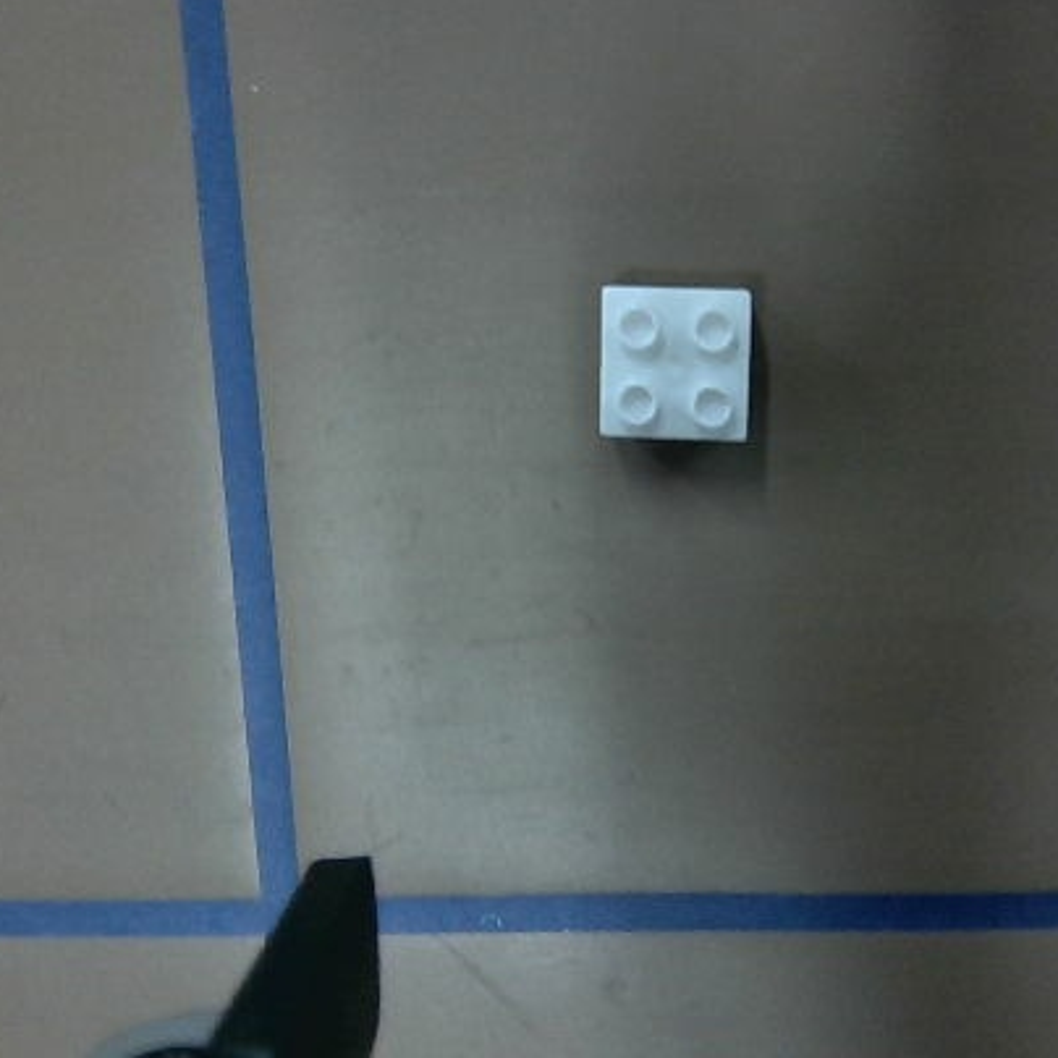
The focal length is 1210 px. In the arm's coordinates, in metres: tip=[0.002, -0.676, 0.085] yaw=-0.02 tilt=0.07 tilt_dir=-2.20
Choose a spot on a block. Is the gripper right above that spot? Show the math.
Block: at (671, 339)
Spot straight below the gripper: (733, 572)
Offset right in the image ≈ -0.014 m
Offset up in the image ≈ 0.059 m
Image right, in the arm's axes = (cos(yaw), sin(yaw)) = (cos(-0.02), sin(-0.02)) = (1.000, -0.020)
Image up, in the arm's axes = (-sin(yaw), cos(yaw)) = (0.020, 1.000)
Move = offset right × image right + offset up × image up = -0.014 × (1.000, -0.020) + 0.059 × (0.020, 1.000) = (-0.013, 0.059) m
Target = tip + move = (0.002, -0.676) + (-0.013, 0.059) = (-0.011, -0.617) m
Distance to move = √((-0.013)² + 0.059²) = 0.060 m
Lined up (within 0.02 m)? 0.060 ≥ 0.02, so no
